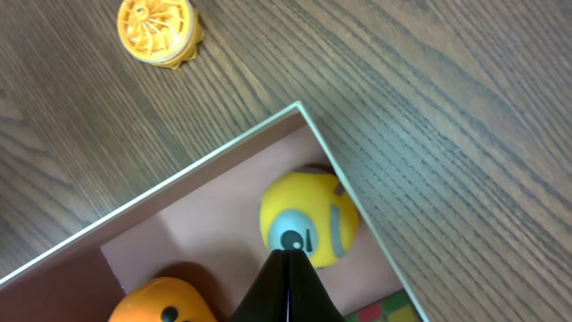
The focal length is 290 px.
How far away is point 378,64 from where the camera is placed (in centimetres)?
19.2

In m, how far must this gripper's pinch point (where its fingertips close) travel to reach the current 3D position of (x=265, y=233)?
0.062

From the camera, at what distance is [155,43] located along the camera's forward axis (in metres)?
0.186

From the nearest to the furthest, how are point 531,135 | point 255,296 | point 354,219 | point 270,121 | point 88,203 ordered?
point 255,296
point 270,121
point 354,219
point 531,135
point 88,203

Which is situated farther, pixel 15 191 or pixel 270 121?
pixel 15 191

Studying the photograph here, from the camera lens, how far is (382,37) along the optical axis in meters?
0.191

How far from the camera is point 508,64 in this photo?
0.598ft

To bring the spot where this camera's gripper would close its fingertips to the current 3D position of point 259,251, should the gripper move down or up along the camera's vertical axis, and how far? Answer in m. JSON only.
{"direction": "down", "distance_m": 0.031}

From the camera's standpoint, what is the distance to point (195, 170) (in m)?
0.120

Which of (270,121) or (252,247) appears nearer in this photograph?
(270,121)

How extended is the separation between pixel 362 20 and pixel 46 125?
0.251m

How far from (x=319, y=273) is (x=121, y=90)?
0.198m

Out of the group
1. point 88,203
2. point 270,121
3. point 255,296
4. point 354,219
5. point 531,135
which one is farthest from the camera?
point 88,203

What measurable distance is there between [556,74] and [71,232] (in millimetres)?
359

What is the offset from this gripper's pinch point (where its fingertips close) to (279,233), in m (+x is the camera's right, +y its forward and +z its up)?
(-0.002, 0.053, -0.003)

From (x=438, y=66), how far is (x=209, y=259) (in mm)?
207

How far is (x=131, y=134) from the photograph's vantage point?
21.7 centimetres

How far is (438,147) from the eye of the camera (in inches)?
7.49

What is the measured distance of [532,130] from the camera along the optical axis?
183mm

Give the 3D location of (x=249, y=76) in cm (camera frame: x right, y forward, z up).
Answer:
(-2.4, 20.4, 5.9)

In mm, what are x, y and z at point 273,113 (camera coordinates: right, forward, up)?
(-7, 203, 33)

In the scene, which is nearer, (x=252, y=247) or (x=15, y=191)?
(x=252, y=247)

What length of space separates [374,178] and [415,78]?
0.071 m

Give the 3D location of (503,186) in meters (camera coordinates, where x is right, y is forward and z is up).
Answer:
(0.143, 0.186, -0.017)

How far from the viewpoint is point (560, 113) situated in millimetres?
180

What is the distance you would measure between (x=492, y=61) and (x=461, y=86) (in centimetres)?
2.4

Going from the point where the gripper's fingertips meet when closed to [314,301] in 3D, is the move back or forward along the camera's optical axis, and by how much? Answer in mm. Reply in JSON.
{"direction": "back", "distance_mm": 34}
